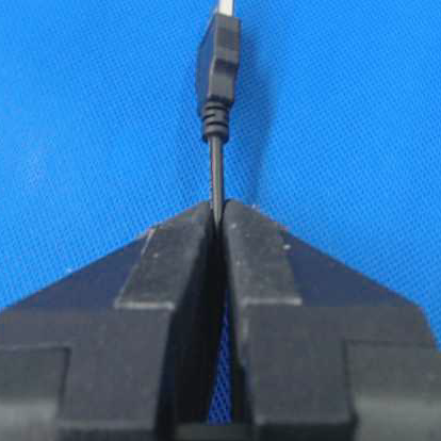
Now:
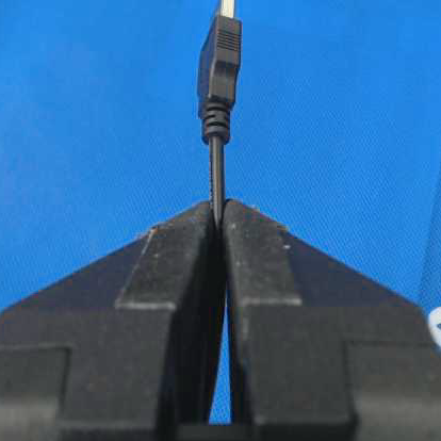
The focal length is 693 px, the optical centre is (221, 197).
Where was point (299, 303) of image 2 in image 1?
on the gripper
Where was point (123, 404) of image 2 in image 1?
on the gripper
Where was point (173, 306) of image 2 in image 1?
on the gripper
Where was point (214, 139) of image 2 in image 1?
moved
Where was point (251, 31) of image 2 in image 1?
out of view
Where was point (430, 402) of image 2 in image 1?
on the gripper
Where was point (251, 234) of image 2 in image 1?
on the gripper
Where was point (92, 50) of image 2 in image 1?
out of view
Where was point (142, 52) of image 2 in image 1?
out of view
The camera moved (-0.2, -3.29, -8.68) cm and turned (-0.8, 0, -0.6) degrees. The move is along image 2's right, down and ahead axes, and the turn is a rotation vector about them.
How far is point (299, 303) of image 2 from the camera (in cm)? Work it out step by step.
In image 1: it moves with the camera, so can't triangulate
Depth by eye ~ 9.1 cm
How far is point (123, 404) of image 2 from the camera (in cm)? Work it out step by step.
In image 1: it moves with the camera, so can't triangulate
Depth by eye ~ 7.1 cm
